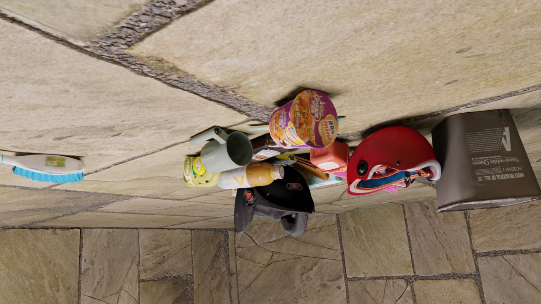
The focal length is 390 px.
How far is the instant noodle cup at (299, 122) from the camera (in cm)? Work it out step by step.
Edges: (268, 122), (338, 121)
Actual size across the view: about 13.4 cm
Size in pixels = sqrt((338 - 268)^2 + (122 - 121)^2) = 70 px
Distance = focal length * actual size / size in pixels = 390 * 13.4 / 70 = 74.7 cm
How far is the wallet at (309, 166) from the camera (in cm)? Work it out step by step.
Edges: (295, 162), (329, 177)
Actual size across the view: about 11.4 cm
Size in pixels = sqrt((329 - 295)^2 + (177 - 162)^2) = 37 px
Distance = focal length * actual size / size in pixels = 390 * 11.4 / 37 = 120.2 cm
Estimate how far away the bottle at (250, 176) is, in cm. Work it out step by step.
Edges: (218, 179), (284, 171)
Actual size across the view: about 18.0 cm
Size in pixels = sqrt((284 - 218)^2 + (179 - 171)^2) = 66 px
Distance = focal length * actual size / size in pixels = 390 * 18.0 / 66 = 106.4 cm
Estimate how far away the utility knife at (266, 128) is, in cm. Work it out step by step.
Edges: (249, 128), (344, 118)
Actual size across the view: about 21.6 cm
Size in pixels = sqrt((344 - 249)^2 + (128 - 118)^2) = 96 px
Distance = focal length * actual size / size in pixels = 390 * 21.6 / 96 = 87.8 cm
